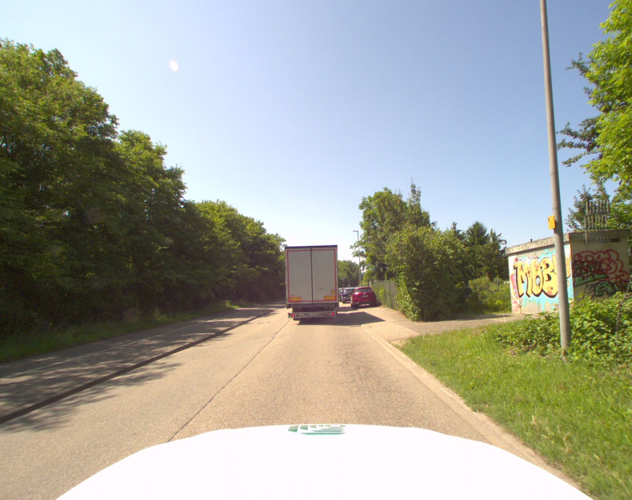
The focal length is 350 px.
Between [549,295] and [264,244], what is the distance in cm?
4240

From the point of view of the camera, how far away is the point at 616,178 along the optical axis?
7.06m

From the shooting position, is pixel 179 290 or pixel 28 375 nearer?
pixel 28 375

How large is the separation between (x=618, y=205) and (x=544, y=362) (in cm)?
1111

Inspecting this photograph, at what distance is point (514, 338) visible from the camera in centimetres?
716

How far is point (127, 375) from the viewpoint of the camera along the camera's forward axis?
773cm

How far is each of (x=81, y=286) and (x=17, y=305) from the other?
4294 mm

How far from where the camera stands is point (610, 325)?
5.55 m

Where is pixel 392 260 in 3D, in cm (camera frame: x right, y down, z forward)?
(324, 47, 1519)

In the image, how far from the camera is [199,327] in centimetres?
1802

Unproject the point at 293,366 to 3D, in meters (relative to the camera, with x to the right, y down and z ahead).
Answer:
(-0.47, 2.39, 7.14)

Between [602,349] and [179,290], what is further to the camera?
[179,290]

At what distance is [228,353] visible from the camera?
372 inches

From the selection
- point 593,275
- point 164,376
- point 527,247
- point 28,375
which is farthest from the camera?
point 527,247

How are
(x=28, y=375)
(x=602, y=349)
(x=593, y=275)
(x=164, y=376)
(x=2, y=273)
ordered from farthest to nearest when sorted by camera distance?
(x=2, y=273)
(x=593, y=275)
(x=28, y=375)
(x=164, y=376)
(x=602, y=349)

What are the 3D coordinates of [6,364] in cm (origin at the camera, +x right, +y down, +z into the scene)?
(-857, 311, 939)

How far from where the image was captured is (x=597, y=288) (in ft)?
35.2

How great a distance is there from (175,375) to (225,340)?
5.90 meters

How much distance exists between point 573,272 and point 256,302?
147 feet

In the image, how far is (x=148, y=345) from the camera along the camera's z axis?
11.9m

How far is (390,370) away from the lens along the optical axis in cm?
672

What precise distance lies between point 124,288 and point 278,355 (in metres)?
17.6

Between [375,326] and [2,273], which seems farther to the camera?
[2,273]
